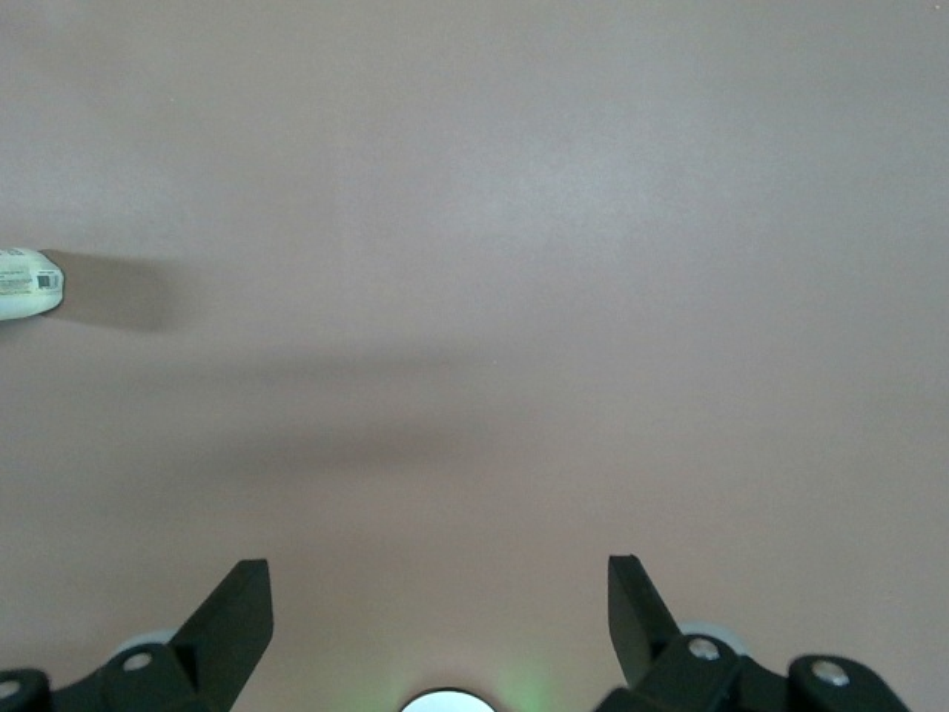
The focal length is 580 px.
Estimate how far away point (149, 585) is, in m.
0.702
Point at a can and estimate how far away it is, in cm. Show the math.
Pixel: (25, 287)
Edges: (32, 251), (32, 315)
Apparent size = 315 - 251 = 64 px
Physical size ≈ 6.7 cm
Distance = focal length · physical size / apparent size = 580 · 6.7 / 64 = 60.7 cm
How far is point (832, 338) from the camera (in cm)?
64.0
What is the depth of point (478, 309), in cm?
63.7
